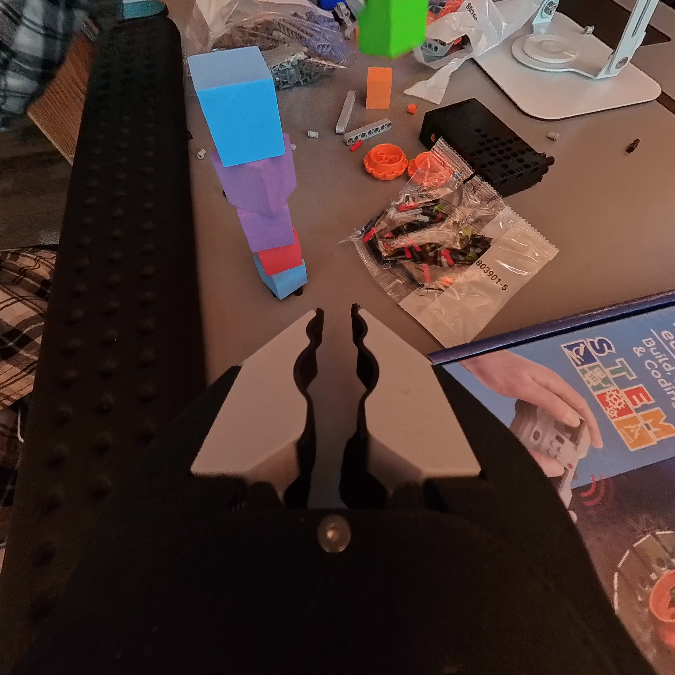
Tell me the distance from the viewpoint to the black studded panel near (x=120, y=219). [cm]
21.8 centimetres
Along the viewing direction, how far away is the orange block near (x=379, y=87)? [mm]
294 millimetres
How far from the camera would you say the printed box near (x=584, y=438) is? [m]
0.115 metres
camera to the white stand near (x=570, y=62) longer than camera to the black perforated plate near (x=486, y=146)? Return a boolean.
True
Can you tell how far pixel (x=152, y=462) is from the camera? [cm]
6.4 centimetres
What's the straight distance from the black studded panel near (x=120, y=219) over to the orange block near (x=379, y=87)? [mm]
280 millimetres
